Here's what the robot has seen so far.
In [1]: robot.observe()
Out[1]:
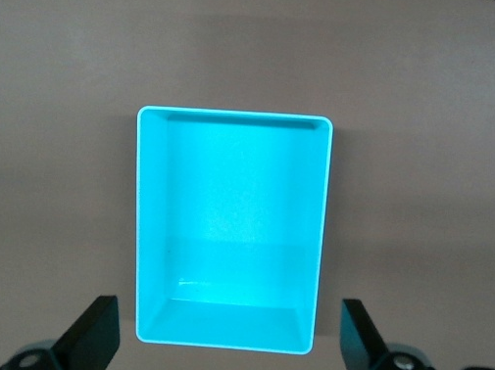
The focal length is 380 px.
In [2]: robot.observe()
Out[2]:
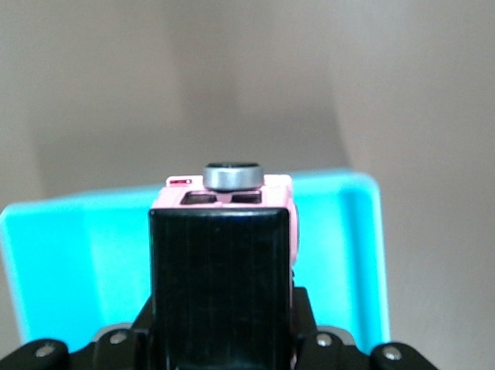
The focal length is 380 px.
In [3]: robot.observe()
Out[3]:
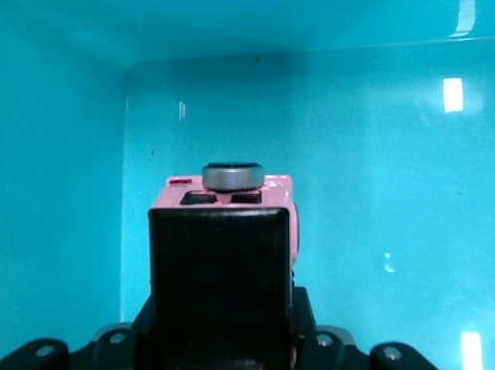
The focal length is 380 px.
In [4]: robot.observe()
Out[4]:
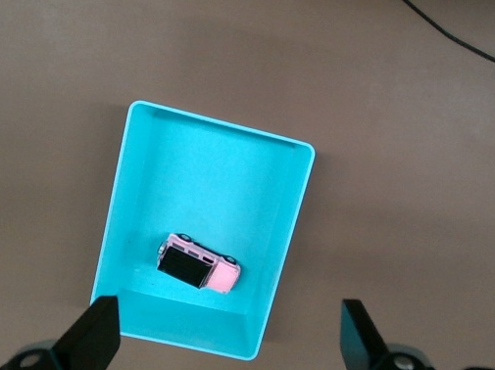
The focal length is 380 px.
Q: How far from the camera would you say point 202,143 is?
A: Approximately 57.6 centimeters.
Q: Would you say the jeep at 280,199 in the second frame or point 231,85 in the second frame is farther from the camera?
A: Point 231,85 in the second frame.
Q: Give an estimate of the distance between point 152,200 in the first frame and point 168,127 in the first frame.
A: Approximately 11.1 centimeters.
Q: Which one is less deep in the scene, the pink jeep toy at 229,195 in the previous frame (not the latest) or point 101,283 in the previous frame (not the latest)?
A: The pink jeep toy at 229,195 in the previous frame (not the latest).
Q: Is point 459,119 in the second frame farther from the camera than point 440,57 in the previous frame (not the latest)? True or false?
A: True.
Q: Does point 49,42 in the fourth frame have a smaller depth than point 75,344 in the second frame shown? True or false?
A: False.
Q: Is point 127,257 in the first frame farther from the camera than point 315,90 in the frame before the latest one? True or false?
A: True.
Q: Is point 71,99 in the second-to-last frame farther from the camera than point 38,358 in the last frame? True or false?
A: True.
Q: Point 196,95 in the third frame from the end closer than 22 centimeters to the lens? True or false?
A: False.
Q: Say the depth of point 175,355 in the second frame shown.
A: Approximately 12.2 centimeters.
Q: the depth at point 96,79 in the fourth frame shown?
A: Approximately 55.7 centimeters.
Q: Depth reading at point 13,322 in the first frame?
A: Approximately 65.0 centimeters.
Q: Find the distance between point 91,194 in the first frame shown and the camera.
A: Approximately 59.7 centimeters.
